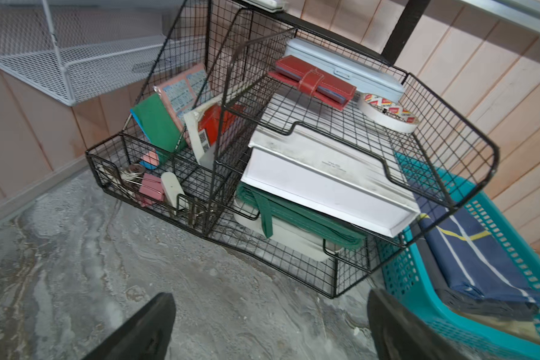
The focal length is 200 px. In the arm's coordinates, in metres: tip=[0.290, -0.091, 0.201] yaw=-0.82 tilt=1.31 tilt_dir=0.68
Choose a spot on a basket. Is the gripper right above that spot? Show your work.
Basket: pixel (402, 272)
Spot straight below the gripper: below the image
Offset right in the image ≈ 0.234 m
Offset up in the image ≈ 0.100 m
Image right, in the arm's axes = (cos(yaw), sin(yaw)) = (cos(-0.82), sin(-0.82)) = (0.682, -0.731)
Image up, in the arm's axes = (-sin(yaw), cos(yaw)) = (0.731, 0.682)
Move = offset right · image right + offset up · image up = 0.234 · (0.682, -0.731) + 0.100 · (0.731, 0.682) = (0.233, -0.103) m
New position = tip + move = (0.290, -0.091) + (0.233, -0.103) = (0.523, -0.194) m
Length of the move = √(0.233² + (-0.103)²) = 0.255 m
Lined up (within 0.02 m)? 0.255 ≥ 0.02, so no
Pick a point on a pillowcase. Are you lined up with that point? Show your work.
Pillowcase: pixel (477, 263)
Spot straight below the gripper: below the image
Offset right in the image ≈ 0.339 m
Offset up in the image ≈ 0.107 m
Image right, in the arm's axes = (cos(yaw), sin(yaw)) = (cos(-0.82), sin(-0.82)) = (0.682, -0.731)
Image up, in the arm's axes = (-sin(yaw), cos(yaw)) = (0.731, 0.682)
Move = offset right · image right + offset up · image up = 0.339 · (0.682, -0.731) + 0.107 · (0.731, 0.682) = (0.309, -0.175) m
New position = tip + move = (0.290, -0.091) + (0.309, -0.175) = (0.599, -0.266) m
Length of the move = √(0.309² + (-0.175)²) = 0.355 m
Lined up (within 0.02 m)? 0.355 ≥ 0.02, so no
